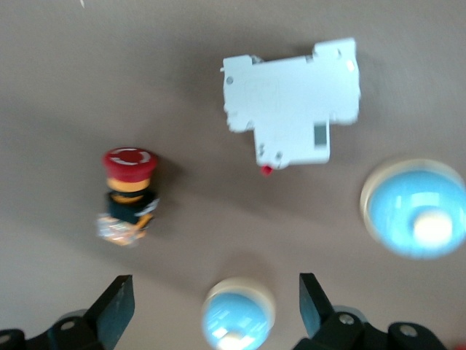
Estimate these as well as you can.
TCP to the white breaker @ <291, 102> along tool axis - 1.1 centimeters
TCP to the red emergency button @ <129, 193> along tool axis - 6.0 centimeters
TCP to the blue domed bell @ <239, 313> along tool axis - 6.6 centimeters
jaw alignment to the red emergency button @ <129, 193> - left: 7.0 centimeters and up: 4.0 centimeters
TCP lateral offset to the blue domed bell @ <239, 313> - right: 1.5 centimeters
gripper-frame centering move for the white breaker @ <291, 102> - right: 4.4 centimeters and up: 10.2 centimeters
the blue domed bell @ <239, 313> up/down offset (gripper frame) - down: 6.4 centimeters
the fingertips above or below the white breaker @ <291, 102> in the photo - below
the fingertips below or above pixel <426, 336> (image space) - above
